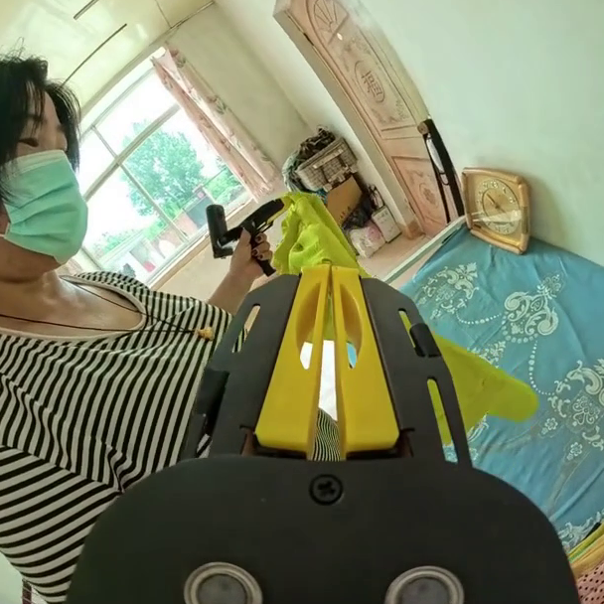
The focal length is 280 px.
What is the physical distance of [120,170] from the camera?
2.928 m

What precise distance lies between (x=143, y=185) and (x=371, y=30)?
3253 millimetres

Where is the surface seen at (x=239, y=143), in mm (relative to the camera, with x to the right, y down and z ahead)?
(-711, -1716, 2703)

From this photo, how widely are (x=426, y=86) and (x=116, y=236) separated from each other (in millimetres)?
4015

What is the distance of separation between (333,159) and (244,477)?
8.875 ft

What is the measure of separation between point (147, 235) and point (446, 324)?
12.466 ft

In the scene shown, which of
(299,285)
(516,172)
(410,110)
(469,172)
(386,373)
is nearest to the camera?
(386,373)

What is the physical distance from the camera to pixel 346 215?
2.814 m

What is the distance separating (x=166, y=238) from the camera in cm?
353.7

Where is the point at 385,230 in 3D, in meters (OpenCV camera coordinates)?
(0.865, -0.724, 2.708)

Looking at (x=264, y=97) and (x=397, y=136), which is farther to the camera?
(x=264, y=97)

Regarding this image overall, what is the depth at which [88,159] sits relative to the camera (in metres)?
2.727

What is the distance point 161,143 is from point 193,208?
37.14 inches

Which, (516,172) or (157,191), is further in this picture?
(157,191)

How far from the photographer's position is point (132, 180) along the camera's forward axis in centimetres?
303.2

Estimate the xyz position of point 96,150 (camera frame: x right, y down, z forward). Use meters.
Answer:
(-2.720, -1.856, 2.700)

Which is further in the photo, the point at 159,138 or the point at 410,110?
the point at 159,138

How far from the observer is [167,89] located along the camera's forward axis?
238.3 cm

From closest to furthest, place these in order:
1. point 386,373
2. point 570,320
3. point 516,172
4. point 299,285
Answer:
point 386,373 → point 299,285 → point 570,320 → point 516,172

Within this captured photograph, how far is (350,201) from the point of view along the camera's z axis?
2747mm

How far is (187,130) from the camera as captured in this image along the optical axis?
285.5cm

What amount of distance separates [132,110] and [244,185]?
5.956ft

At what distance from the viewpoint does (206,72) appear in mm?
2313
